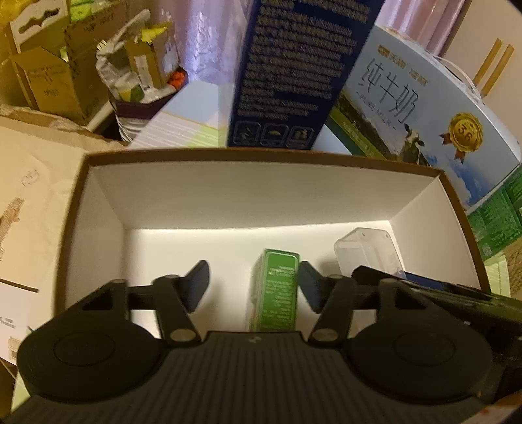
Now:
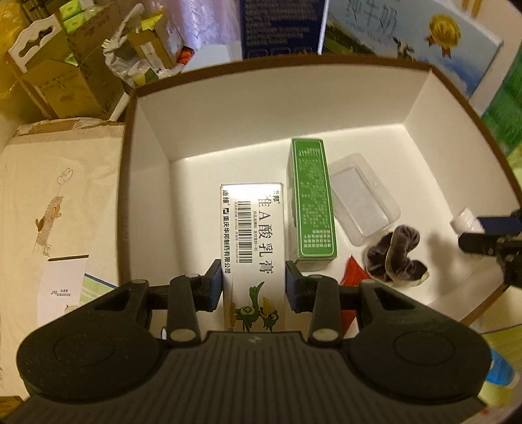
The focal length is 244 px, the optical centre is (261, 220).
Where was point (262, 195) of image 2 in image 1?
hidden
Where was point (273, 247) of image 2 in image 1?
hidden
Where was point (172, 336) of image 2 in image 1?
on the gripper
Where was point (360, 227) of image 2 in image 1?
hidden
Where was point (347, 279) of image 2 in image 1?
hidden
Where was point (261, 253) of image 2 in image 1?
hidden
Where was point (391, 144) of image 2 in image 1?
[372, 246]
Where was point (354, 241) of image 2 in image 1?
hidden
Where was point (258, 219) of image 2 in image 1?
hidden
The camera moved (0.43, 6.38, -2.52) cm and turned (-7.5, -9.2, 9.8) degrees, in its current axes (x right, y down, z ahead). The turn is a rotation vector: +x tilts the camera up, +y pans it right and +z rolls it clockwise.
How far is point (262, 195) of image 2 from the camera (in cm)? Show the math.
Match in image 1: hidden, so can't triangulate
Estimated depth: about 13.7 cm
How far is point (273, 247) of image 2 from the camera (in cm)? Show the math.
Match in image 1: hidden, so can't triangulate
Estimated depth: about 13.4 cm
